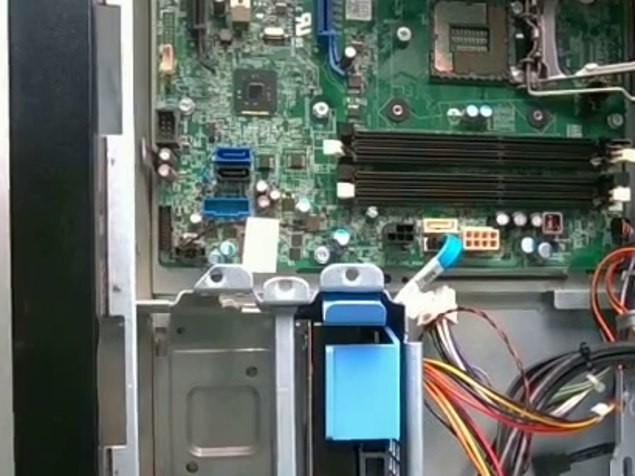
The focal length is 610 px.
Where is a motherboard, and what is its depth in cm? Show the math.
Pixel: (395, 81)
Edge pixels: (155, 107), (624, 107)
Size in pixels = 624 - 155 = 469 px
Physical size ~ 24.2 cm
Depth = focal length * physical size / size in pixels = 610 * 24.2 / 469 = 31.5 cm
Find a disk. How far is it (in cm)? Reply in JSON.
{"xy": [363, 389], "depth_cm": 16.8}
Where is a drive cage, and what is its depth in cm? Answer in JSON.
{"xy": [217, 407], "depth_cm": 31.4}
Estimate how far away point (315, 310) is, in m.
0.170
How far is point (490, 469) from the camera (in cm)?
26.3
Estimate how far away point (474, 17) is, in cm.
31.5
